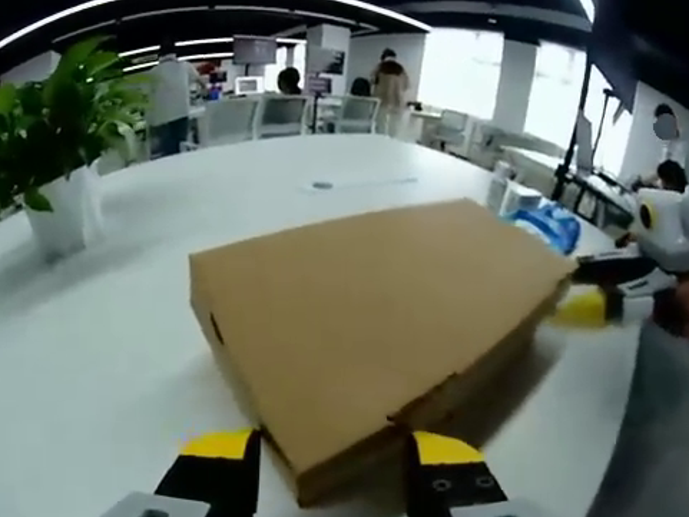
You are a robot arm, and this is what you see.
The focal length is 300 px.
Question: What's the camera's distance to point (429, 476)? Tell me briefly.
Answer: Somewhere near 71 millimetres.

Question: Looking at this photo, would you say point (311, 36) is nearer to the camera than point (547, 252)? (Y/N)
Answer: N.

Question: From the camera, how far is point (318, 393)? Answer in a sentence.
Answer: It's 108 millimetres away.

Question: Compute the depth of point (436, 63) in camera coordinates. Tell me briefly.
Answer: 4491 millimetres.

Question: Quick sanity check: point (126, 486) more than 90 millimetres out from the camera? (Y/N)
Answer: Y.

Question: Would you say point (126, 406) sits under 130 millimetres away from the camera? (Y/N)
Answer: N.

Question: Measure the straight-line distance from point (311, 36) to point (436, 63). Tell me briefly.
Answer: Looks like 2619 millimetres.

Question: If you stretched a string from point (126, 486) straight to point (547, 252), how long would it be? Tell me briefly.
Answer: Roughly 398 millimetres.

